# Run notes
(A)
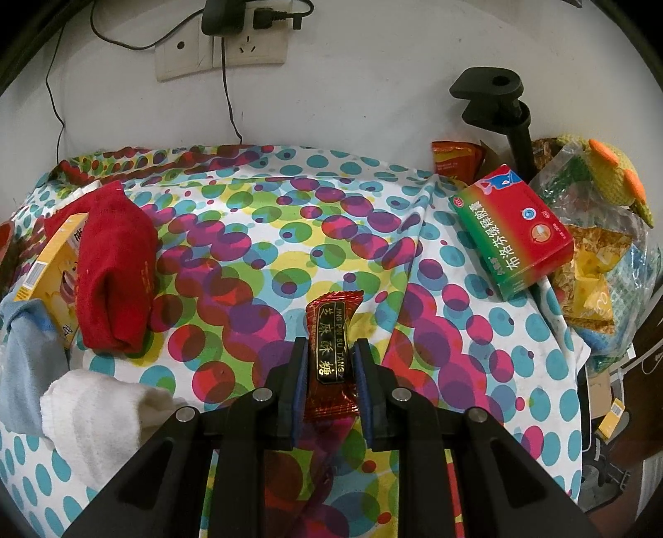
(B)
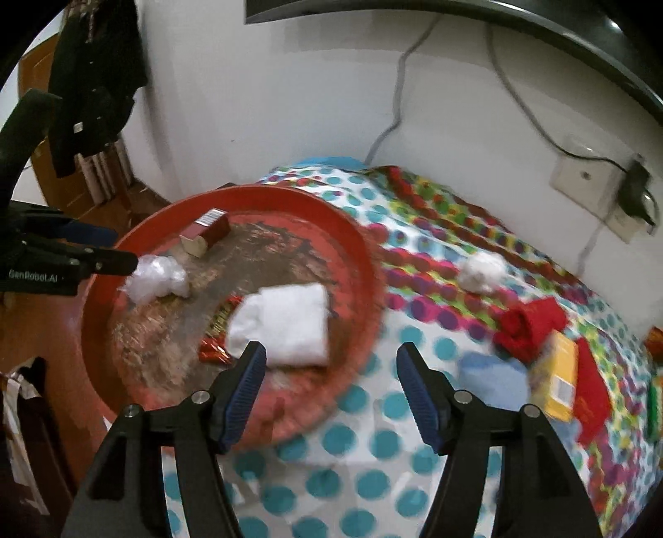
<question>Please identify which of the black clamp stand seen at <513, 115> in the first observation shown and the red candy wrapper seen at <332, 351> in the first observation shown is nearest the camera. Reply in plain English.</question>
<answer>the red candy wrapper</answer>
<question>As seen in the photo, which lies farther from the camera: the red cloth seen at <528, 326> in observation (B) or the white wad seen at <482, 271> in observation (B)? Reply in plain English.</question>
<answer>The white wad, I'd say.</answer>
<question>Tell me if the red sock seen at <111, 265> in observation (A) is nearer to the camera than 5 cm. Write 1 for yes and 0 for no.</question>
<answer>0</answer>
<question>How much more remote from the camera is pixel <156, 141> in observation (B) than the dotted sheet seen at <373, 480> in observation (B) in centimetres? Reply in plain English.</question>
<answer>It's 85.0 cm deeper.</answer>
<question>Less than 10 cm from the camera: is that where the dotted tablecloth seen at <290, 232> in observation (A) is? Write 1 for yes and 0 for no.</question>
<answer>0</answer>
